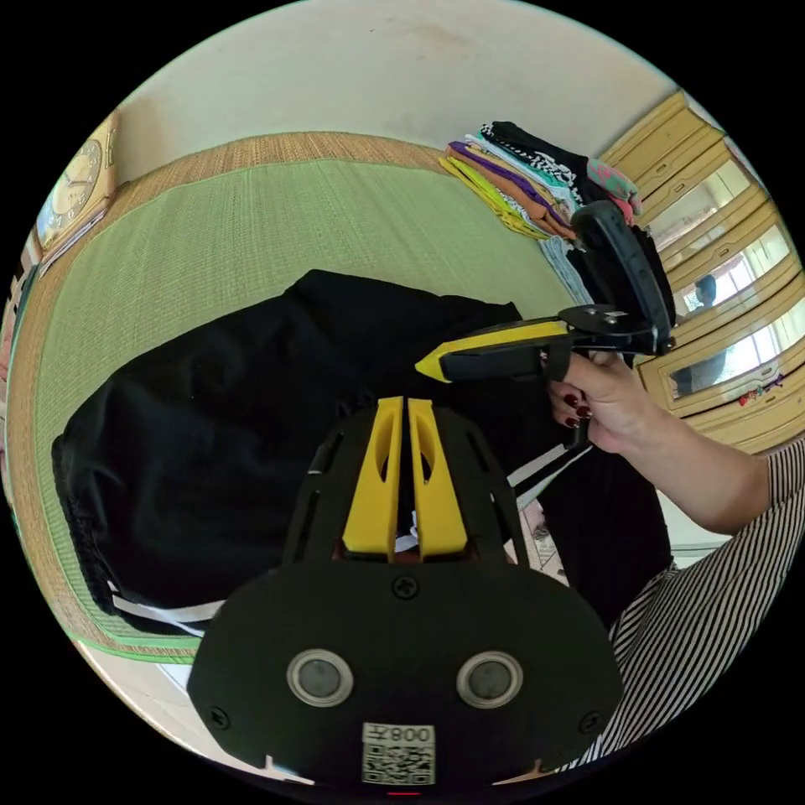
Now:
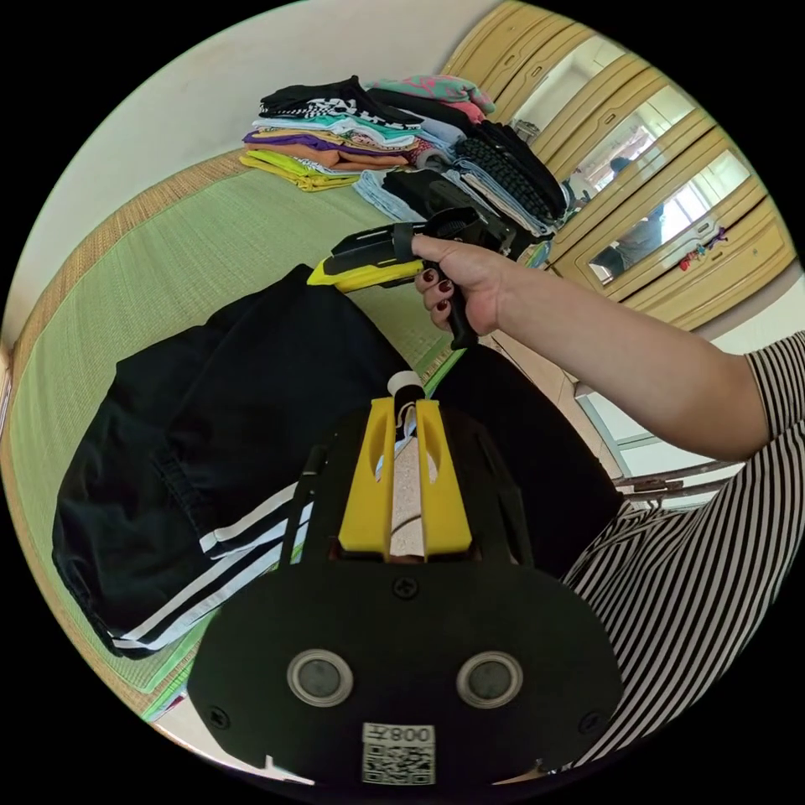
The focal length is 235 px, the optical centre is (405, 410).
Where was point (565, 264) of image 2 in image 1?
[649, 369]
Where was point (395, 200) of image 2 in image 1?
[573, 272]
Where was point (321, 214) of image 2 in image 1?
[522, 256]
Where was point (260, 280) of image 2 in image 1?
[489, 288]
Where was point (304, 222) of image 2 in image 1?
[513, 257]
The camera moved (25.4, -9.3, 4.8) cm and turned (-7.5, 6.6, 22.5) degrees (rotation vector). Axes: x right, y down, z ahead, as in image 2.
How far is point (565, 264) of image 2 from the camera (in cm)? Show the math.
Match in image 1: (649, 369)
Lens distortion: too large to triangulate
Depth by eye ≈ 102.1 cm
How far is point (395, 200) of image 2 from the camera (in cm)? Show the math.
Match in image 1: (573, 272)
Lens distortion: too large to triangulate
Depth by eye ≈ 43.1 cm
